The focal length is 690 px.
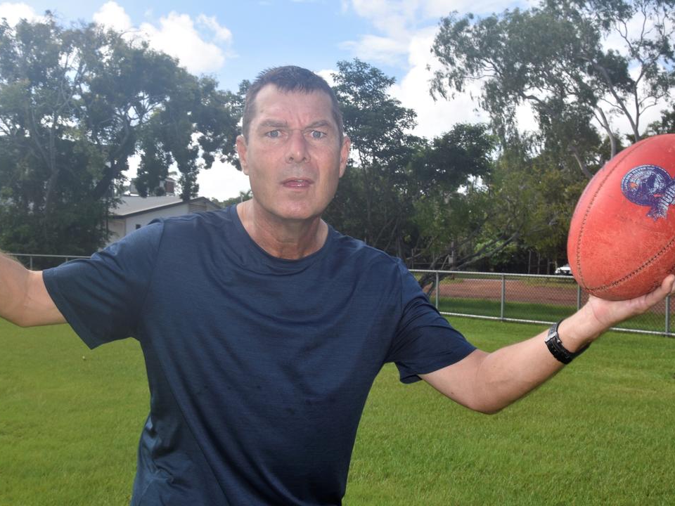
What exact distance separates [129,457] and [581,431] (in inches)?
160

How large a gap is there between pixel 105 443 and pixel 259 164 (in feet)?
13.0

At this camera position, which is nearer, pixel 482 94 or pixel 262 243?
pixel 262 243

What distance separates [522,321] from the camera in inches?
601

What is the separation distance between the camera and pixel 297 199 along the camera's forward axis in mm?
2381

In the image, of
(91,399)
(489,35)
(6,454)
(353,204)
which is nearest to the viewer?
(6,454)

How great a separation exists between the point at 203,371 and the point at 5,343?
9234 millimetres

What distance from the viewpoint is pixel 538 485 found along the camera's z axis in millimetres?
5056

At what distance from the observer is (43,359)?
29.6ft

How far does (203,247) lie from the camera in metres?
2.37

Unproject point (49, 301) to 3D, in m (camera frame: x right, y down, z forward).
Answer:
(-0.91, 0.15, 2.12)

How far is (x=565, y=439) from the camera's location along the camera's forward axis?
6212mm

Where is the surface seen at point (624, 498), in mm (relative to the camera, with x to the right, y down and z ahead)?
(1972, 1697, 4866)

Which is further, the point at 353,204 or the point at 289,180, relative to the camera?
the point at 353,204

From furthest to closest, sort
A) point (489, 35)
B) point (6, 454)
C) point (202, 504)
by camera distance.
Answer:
point (489, 35) > point (6, 454) > point (202, 504)

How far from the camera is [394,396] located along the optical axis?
770cm

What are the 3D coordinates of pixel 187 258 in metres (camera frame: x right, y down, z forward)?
(-0.51, 0.02, 2.32)

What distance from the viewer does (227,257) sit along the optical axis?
2367 mm

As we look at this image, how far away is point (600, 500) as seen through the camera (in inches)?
190

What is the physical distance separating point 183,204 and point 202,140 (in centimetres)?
604

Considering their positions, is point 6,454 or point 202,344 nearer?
point 202,344

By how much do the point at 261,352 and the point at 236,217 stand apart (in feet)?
1.82

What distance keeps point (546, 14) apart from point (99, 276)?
3267 centimetres
